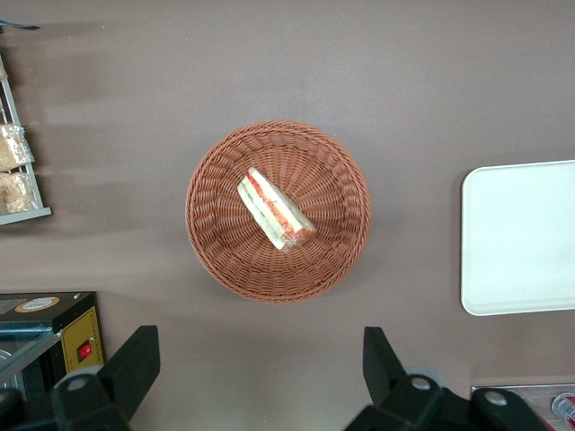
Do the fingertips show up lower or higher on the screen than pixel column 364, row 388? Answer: Higher.
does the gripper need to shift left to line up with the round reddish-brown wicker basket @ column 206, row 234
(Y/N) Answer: Y.
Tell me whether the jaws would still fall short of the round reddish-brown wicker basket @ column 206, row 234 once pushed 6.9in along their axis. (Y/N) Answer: Y.
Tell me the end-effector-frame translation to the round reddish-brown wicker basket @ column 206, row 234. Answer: Left by 4.9in, down by 1.6in, forward by 16.3in.
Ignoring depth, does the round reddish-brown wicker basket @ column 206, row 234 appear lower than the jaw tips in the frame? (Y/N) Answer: N.
